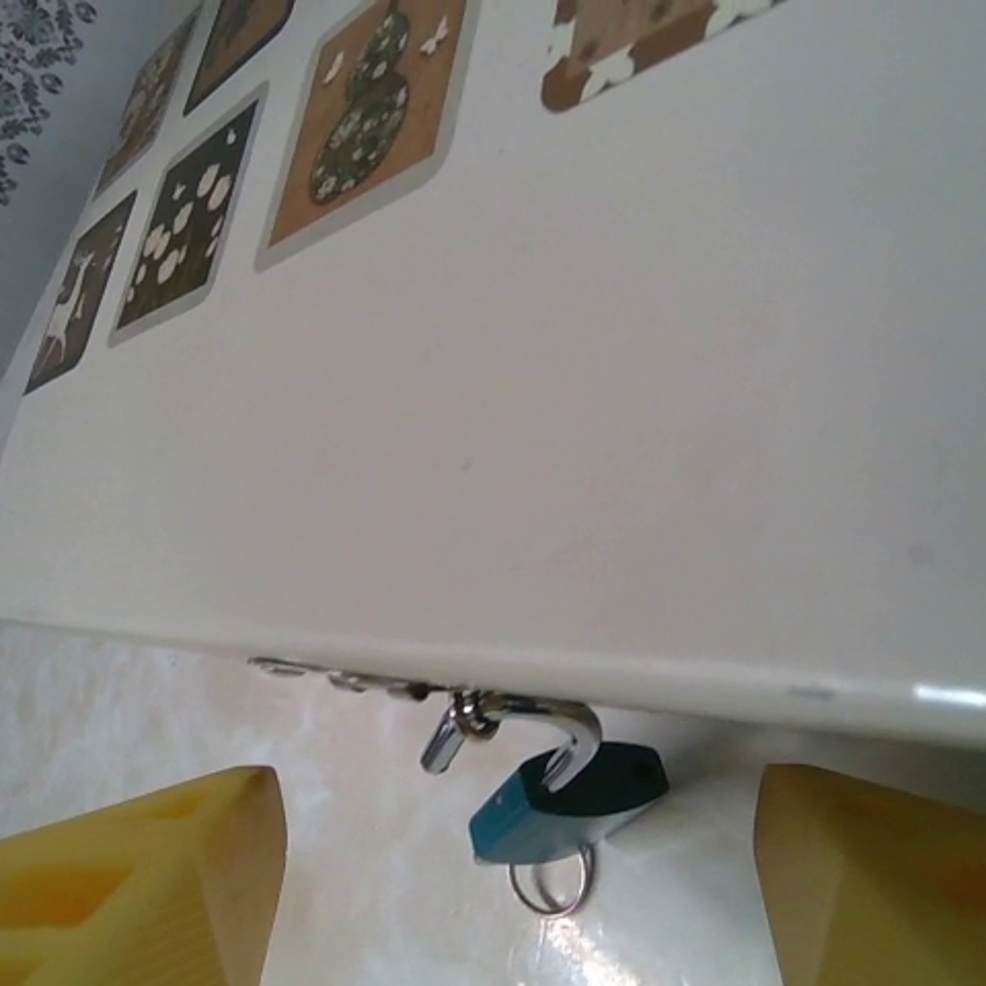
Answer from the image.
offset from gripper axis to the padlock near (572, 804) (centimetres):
right: 0.8; down: 2.0
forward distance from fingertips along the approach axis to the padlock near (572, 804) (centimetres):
2.0
